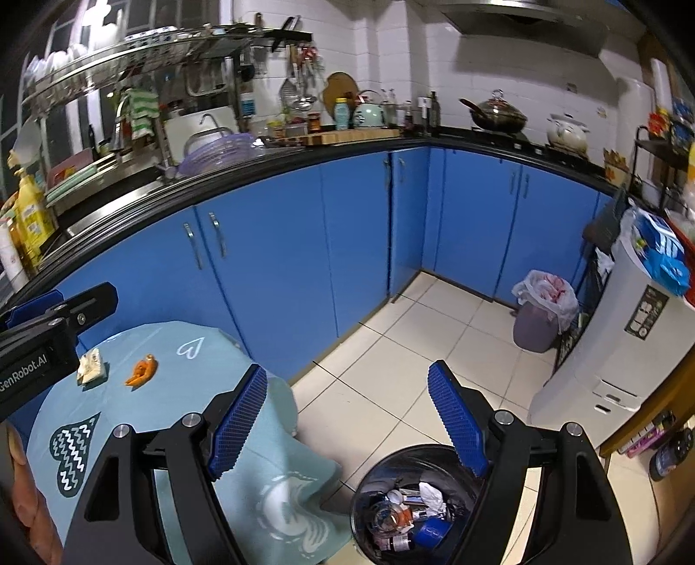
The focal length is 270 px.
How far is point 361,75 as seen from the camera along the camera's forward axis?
3.977ft

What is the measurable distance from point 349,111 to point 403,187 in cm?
62.8

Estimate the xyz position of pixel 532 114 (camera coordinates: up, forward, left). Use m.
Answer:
(1.045, 0.990, -1.069)

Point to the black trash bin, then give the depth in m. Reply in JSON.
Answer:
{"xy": [408, 509], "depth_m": 0.431}

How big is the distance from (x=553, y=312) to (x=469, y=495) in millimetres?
832

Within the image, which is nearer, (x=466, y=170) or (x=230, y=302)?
(x=230, y=302)

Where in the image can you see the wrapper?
(91, 367)

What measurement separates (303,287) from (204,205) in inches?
16.42

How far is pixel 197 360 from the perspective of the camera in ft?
1.11

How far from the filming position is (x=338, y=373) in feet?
3.37

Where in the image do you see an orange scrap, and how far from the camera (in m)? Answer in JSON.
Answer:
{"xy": [141, 370], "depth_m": 0.305}

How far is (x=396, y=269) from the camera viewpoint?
1254 mm

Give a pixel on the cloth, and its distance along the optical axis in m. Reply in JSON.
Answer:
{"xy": [143, 417], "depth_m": 0.251}

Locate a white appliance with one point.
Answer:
(617, 348)

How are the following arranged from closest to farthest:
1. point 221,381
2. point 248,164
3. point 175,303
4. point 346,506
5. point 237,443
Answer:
point 237,443
point 221,381
point 175,303
point 248,164
point 346,506

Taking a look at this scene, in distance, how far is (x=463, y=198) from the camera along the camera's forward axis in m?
1.12

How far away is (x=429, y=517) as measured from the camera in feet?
1.28

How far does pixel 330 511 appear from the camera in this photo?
59.7 centimetres

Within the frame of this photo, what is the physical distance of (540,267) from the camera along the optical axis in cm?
100.7

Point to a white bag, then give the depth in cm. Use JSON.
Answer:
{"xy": [531, 292], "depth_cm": 89.5}

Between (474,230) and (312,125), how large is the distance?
3.090ft

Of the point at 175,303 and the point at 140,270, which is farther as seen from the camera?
the point at 175,303

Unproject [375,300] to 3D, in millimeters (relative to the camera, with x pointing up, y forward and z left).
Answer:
(-24, 1244, -133)
